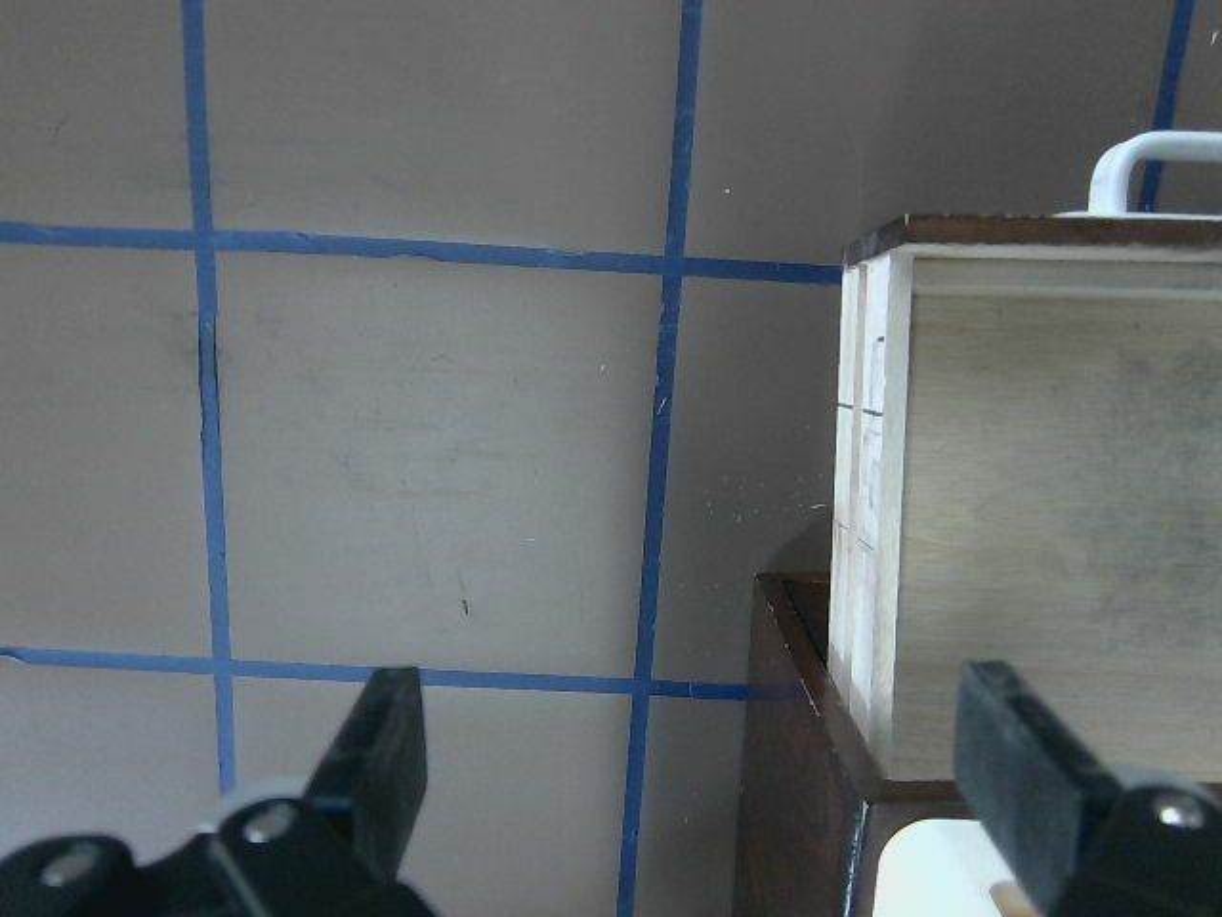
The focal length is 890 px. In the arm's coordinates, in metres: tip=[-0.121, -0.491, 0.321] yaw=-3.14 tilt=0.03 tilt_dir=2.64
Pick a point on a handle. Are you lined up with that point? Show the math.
Handle: at (1159, 144)
Spot straight below the gripper: (643, 396)
Gap right in the picture ≈ 0.179 m
Gap up in the picture ≈ 0.109 m
Picture right, in the arm's axes = (cos(yaw), sin(yaw)) = (cos(-3.14), sin(-3.14)) = (-1.000, -0.002)
Picture up, in the arm's axes = (-sin(yaw), cos(yaw)) = (0.002, -1.000)
Move = gap right × picture right + gap up × picture up = 0.179 × (-1.000, -0.002) + 0.109 × (0.002, -1.000) = (-0.179, -0.109) m
Goal = tip + move = (-0.121, -0.491) + (-0.179, -0.109) = (-0.300, -0.600) m
Length of the move = √((-0.179)² + (-0.109)²) = 0.210 m
Lined up (within 0.02 m)? 0.210 ≥ 0.02, so no
